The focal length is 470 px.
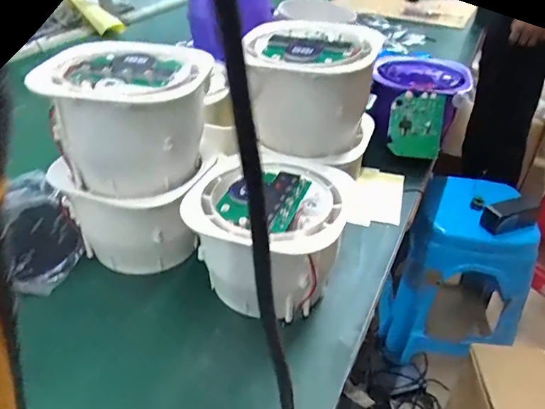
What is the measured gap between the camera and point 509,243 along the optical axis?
1.110m

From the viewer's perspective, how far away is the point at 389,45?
0.986 m

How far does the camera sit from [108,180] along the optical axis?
1.309 ft

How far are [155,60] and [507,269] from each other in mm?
1057

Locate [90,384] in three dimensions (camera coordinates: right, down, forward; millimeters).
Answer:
(-146, 144, 376)

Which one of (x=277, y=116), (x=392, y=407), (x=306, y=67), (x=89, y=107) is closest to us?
(x=89, y=107)

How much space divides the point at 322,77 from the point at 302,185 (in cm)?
9.5

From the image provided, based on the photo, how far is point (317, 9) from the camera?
77.6cm

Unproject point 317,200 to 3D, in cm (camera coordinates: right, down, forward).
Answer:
(3.9, -0.3, 40.9)

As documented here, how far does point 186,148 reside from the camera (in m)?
0.412

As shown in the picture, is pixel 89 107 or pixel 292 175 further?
pixel 292 175

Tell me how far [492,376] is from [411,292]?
35.8 centimetres

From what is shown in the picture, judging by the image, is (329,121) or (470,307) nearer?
(329,121)

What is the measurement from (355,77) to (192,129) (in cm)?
14.6

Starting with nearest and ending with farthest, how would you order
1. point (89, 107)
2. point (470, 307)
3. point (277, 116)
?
1. point (89, 107)
2. point (277, 116)
3. point (470, 307)

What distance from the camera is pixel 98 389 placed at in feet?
1.223

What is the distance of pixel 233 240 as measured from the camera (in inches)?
14.16

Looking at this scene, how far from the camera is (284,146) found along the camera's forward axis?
0.467 metres

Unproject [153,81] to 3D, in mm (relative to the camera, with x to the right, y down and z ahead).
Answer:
(-96, -100, 380)

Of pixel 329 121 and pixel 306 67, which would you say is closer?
pixel 306 67

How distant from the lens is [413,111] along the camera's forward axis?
60.9 cm

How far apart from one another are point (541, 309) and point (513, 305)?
27.9cm

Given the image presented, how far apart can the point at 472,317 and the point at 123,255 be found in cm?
145.4
